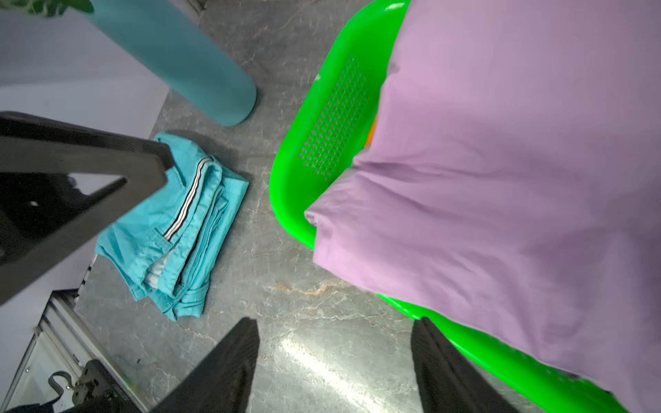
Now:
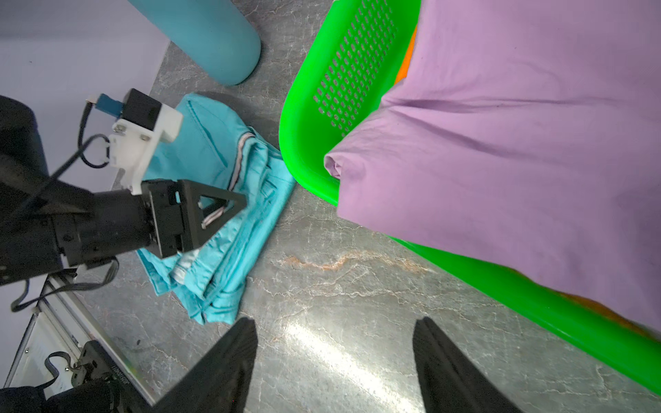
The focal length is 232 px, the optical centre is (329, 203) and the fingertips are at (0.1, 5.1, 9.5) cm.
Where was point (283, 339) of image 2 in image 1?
[272, 358]
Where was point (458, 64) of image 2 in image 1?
[409, 139]
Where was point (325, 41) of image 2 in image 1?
[308, 112]
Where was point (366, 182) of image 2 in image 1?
[333, 239]
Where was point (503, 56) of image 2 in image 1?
[442, 134]
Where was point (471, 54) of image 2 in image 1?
[419, 132]
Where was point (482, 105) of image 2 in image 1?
[427, 172]
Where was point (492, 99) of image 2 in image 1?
[435, 167]
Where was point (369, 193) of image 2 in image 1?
[335, 248]
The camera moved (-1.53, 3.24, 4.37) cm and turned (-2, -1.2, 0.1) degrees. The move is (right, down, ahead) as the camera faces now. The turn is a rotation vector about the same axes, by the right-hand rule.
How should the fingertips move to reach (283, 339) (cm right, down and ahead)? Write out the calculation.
In image 1: (272, 358)
Lens distortion: small
With the camera's turn undone = (272, 358) rotated by (2, 1.2, -0.1) degrees = (279, 346)
Disparity in y = 346 - 339 = 7 px, too small to triangulate
Depth ≈ 27.2 cm
Right of the camera ≈ -5.4 cm
Down from the camera ≈ 14.9 cm
From the fingertips = (right, down, depth) - fingertips = (-5.4, 14.9, 27.2) - (0.1, 5.1, 9.5) = (-5.5, 9.8, 17.7) cm
Would closing now pinch that exact spot? no
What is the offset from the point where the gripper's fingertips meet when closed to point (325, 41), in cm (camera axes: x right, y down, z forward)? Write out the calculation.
In image 1: (308, 112)
Lens distortion: small
With the camera's turn undone = (308, 112) rotated by (2, 1.2, -0.1) degrees = (312, 103)
Disparity in y = 103 - 41 = 62 px
Pixels from centre = 103 - 203 = -100 px
Depth = (focal length * move down - pixels from centre * move ahead) / disparity = (232 * 3.24 - (-100) * 4.37) / 62 = (751.68 - (-437)) / 62 = 1188.68 / 62 = 19.2 cm
Right of the camera ≈ -0.3 cm
Down from the camera ≈ -12.5 cm
From the fingertips = (right, down, depth) - fingertips = (-0.3, -12.5, 19.2) - (0.1, 5.1, 9.5) = (-0.4, -17.6, 9.7) cm
Would closing now pinch that exact spot? no
